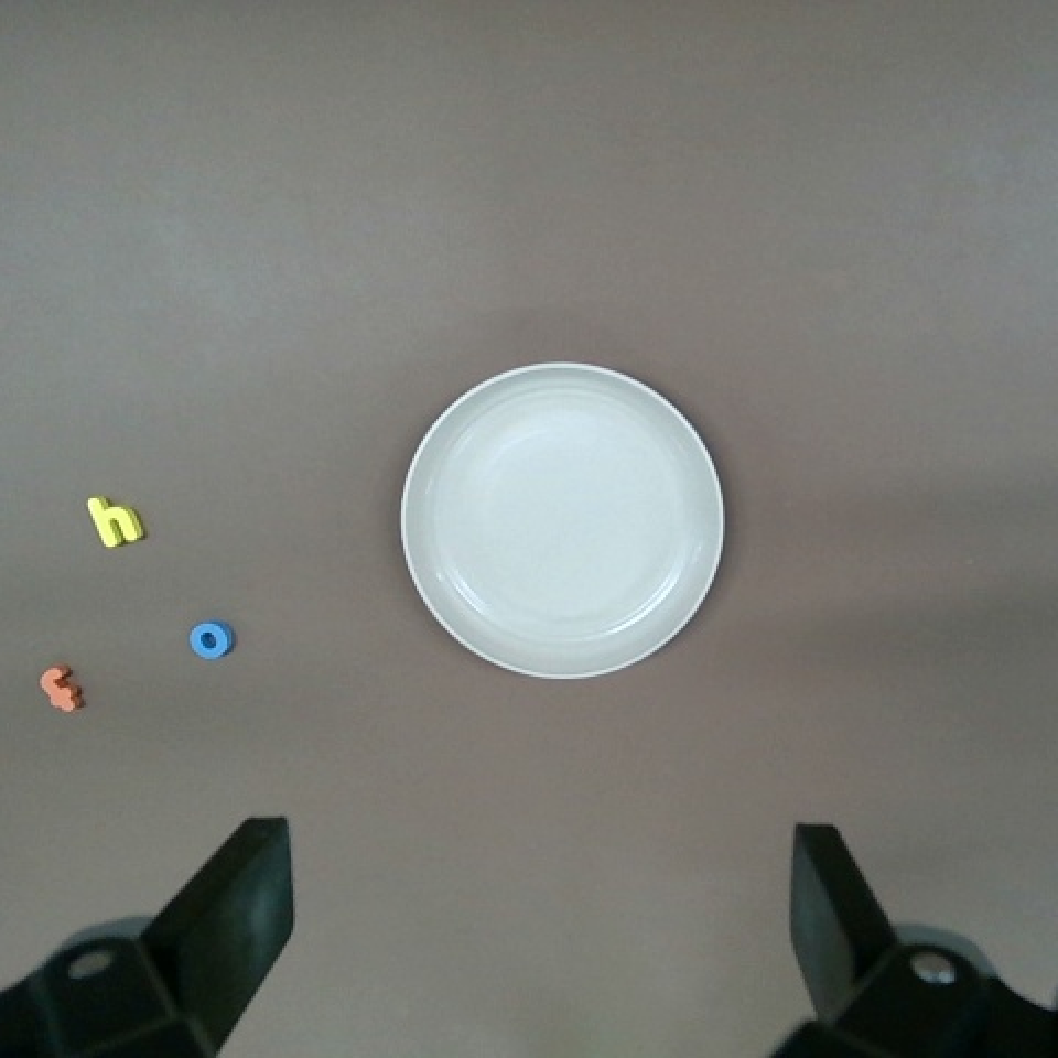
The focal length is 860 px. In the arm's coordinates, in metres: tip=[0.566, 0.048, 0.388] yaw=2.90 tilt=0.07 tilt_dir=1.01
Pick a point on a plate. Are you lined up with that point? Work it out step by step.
Plate: pixel (563, 494)
Spot straight below the gripper: (595, 515)
Gap right in the picture ≈ -0.021 m
Gap up in the picture ≈ 0.013 m
Picture right, in the arm's axes = (cos(yaw), sin(yaw)) = (cos(2.90), sin(2.90)) = (-0.971, 0.239)
Picture up, in the arm's axes = (-sin(yaw), cos(yaw)) = (-0.239, -0.971)
Move = gap right · picture right + gap up · picture up = -0.021 · (-0.971, 0.239) + 0.013 · (-0.239, -0.971) = (0.017, -0.018) m
Target = tip + move = (0.566, 0.048) + (0.017, -0.018) = (0.583, 0.030) m
Distance to move = √(0.017² + (-0.018)²) = 0.025 m
Lined up (within 0.02 m)? 0.025 ≥ 0.02, so no
